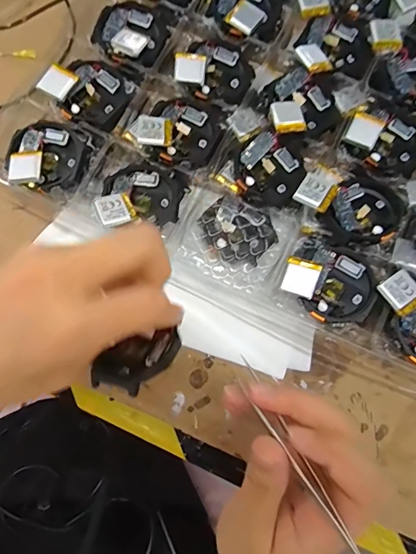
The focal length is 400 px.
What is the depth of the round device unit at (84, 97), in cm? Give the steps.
Endpoints: (47, 70), (122, 115)
True span ≈ 6.4 cm
Apparent span = √((122 - 47)² + (115 - 70)²) = 87 px
Distance from the camera = focal length × true span / apparent span = 400 × 6.4 / 87 = 29.4 cm
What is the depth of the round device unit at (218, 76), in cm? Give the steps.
Endpoints: (174, 72), (254, 72)
True span ≈ 5.9 cm
Apparent span = 254 - 174 = 80 px
Distance from the camera = focal length × true span / apparent span = 400 × 5.9 / 80 = 29.5 cm
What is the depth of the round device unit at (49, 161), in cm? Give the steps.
Endpoints: (5, 156), (90, 156)
True span ≈ 5.8 cm
Apparent span = 90 - 5 = 85 px
Distance from the camera = focal length × true span / apparent span = 400 × 5.8 / 85 = 27.3 cm
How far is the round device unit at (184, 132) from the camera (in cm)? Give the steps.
Endpoints: (128, 130), (225, 130)
True span ≈ 6.8 cm
Apparent span = 225 - 128 = 97 px
Distance from the camera = focal length × true span / apparent span = 400 × 6.8 / 97 = 28.0 cm
